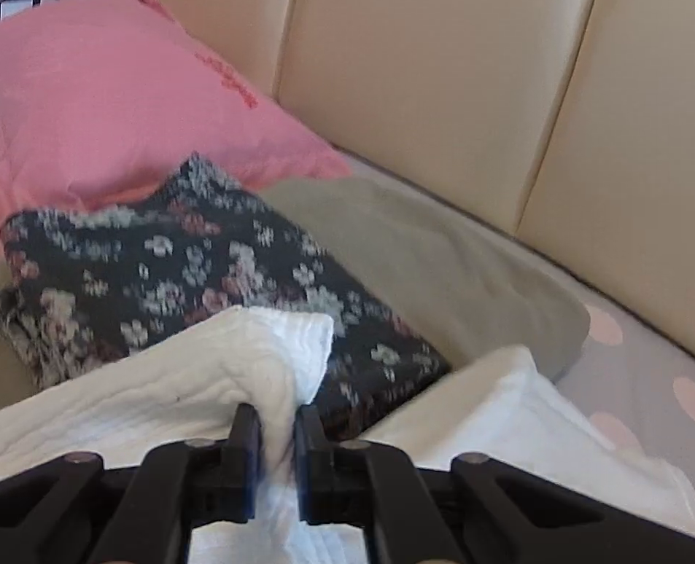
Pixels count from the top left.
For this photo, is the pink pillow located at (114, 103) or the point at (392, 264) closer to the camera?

the point at (392, 264)

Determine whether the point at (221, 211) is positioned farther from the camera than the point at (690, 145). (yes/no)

no

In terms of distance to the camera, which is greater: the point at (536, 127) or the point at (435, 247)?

the point at (536, 127)

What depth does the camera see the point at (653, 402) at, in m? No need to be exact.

0.52 metres

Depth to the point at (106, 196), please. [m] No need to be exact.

0.55 metres

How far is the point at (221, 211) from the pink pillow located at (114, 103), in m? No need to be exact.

0.31 metres

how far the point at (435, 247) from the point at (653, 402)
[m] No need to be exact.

0.30 metres

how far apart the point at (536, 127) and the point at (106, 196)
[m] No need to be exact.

0.54 metres

